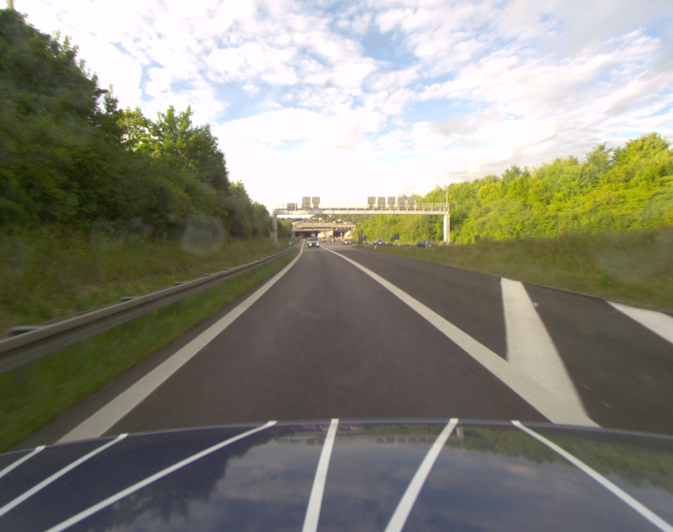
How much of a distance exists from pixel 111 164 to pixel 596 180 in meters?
58.4

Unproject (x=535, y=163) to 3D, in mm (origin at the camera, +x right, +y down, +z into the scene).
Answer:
(39969, -20627, 69533)

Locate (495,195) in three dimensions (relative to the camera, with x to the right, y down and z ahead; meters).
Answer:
(32.36, -14.34, 70.86)

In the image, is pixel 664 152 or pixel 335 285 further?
pixel 664 152

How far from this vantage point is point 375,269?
671 inches

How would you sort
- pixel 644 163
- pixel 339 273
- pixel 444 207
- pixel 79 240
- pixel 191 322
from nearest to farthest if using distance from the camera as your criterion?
pixel 191 322
pixel 79 240
pixel 339 273
pixel 644 163
pixel 444 207

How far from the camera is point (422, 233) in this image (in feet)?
254

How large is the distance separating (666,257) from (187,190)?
20.3 m

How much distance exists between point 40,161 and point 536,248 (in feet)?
61.9

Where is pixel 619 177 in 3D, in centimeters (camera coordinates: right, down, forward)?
(3735, -1178, 4591)

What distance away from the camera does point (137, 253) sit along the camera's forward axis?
42.4 ft

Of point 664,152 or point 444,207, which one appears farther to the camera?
point 444,207

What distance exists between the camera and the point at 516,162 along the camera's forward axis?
69513mm

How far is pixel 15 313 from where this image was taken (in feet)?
22.0

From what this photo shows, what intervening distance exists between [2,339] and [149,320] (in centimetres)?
256

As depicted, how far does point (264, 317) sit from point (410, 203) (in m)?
58.0

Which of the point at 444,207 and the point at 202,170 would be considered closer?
the point at 202,170

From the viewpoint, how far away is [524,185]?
62744 mm

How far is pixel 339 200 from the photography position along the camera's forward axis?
60.4 metres

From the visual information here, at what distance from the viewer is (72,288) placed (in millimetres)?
8507

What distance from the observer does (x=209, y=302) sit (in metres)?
9.38

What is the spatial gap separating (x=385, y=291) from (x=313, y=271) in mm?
7831

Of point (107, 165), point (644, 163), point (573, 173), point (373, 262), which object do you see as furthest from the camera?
point (573, 173)
